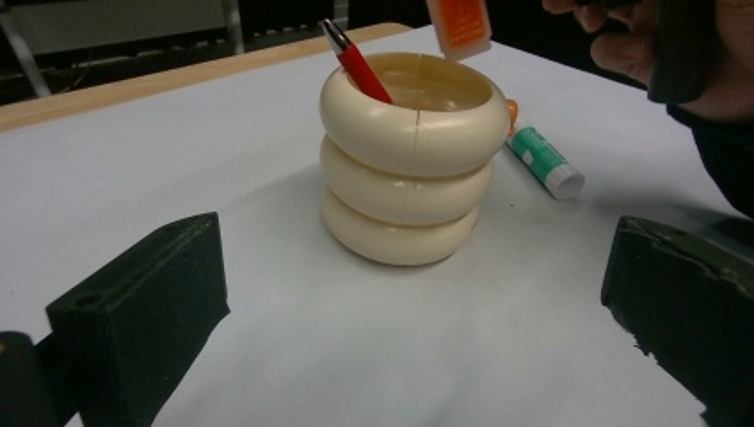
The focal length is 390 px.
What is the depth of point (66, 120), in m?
0.327
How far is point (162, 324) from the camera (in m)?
0.065
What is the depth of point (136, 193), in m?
0.266
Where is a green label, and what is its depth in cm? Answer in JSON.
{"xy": [541, 155], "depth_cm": 31.3}
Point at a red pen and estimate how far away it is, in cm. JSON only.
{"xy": [354, 64], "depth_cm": 19.9}
